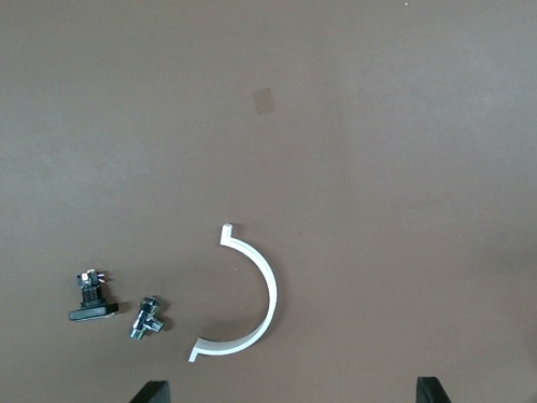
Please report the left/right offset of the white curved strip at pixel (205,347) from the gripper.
14.9 centimeters left.

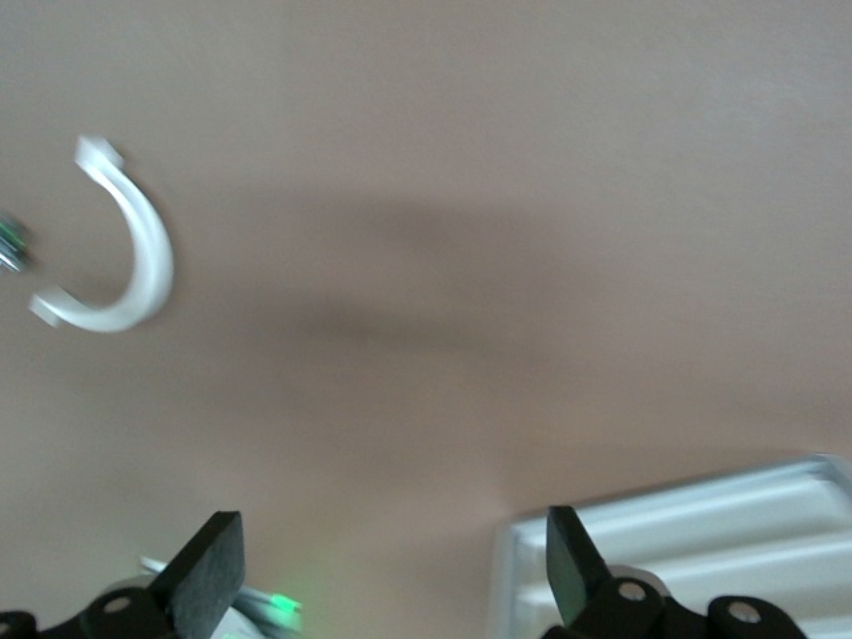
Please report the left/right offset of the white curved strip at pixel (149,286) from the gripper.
25.6 centimeters left.

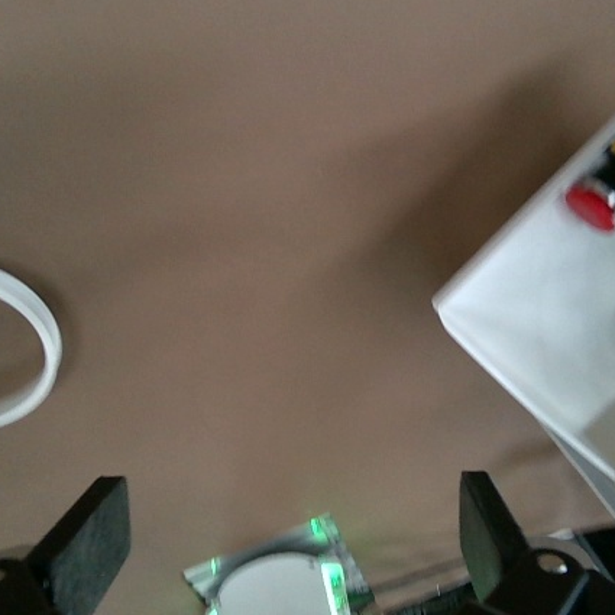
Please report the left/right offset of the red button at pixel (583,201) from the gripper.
17.9 centimeters right.

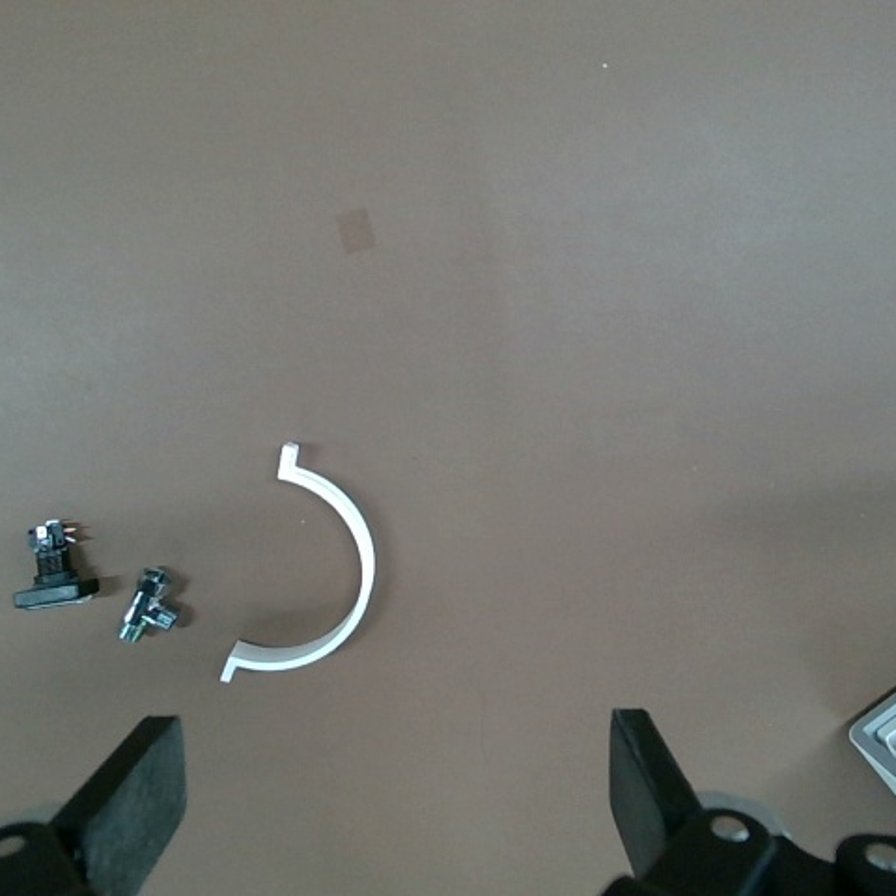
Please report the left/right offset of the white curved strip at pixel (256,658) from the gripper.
13.9 centimeters left.

